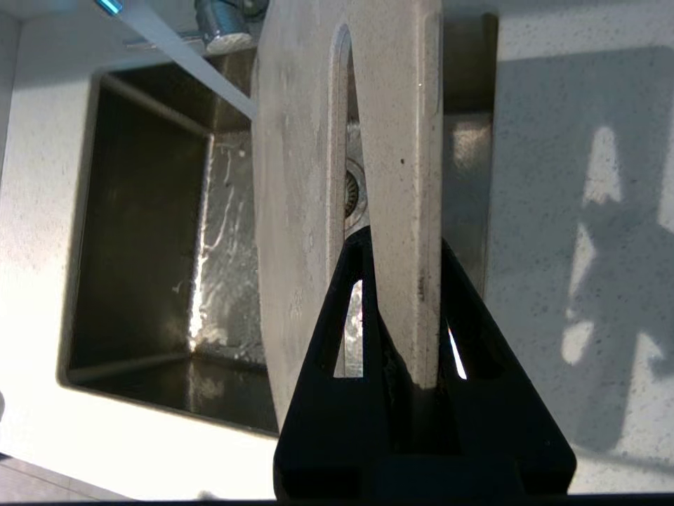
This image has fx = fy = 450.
which farther point [507, 145] vs point [671, 452]: point [507, 145]
point [659, 169] depth from viewpoint (inches): 13
point [86, 195] distance to camera (inches): 23
point [532, 288] depth (inches): 14
range to point [488, 113] (inches): 23
3D dist point [671, 452] to point [86, 195] (inches): 26
depth at point [98, 332] (inches): 24
